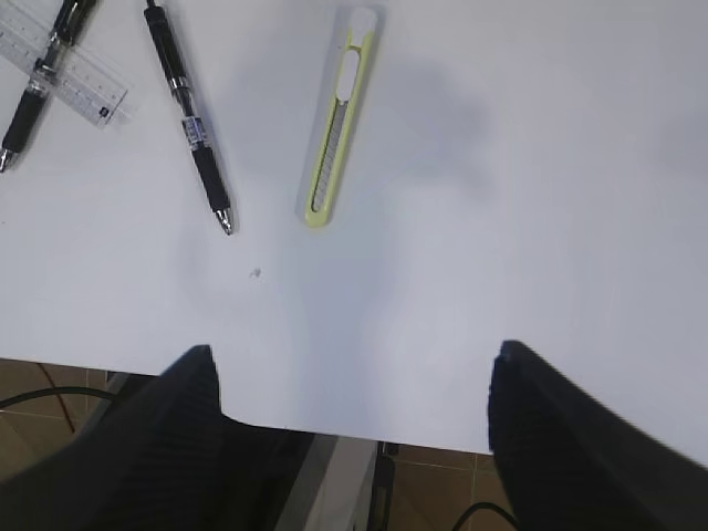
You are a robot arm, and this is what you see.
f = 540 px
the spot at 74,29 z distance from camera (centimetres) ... 33
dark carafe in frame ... No.
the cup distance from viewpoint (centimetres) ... Not found.
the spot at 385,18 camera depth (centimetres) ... 31
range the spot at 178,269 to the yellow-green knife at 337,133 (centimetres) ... 13
